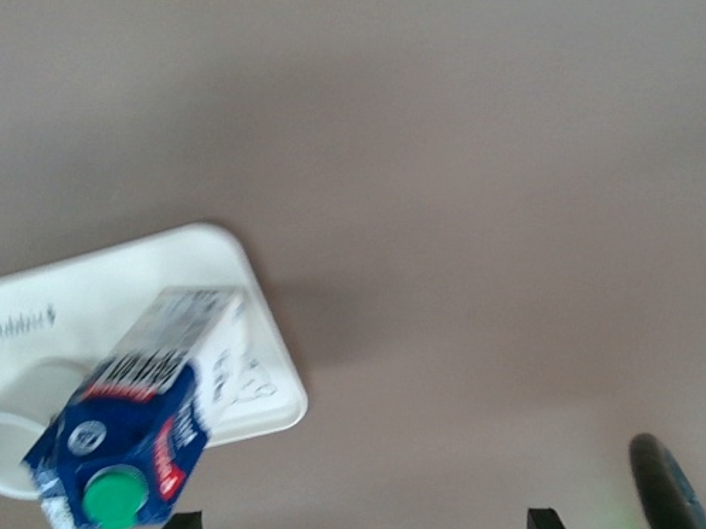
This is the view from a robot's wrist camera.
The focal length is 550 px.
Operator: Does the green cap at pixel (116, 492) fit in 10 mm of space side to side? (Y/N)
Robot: N
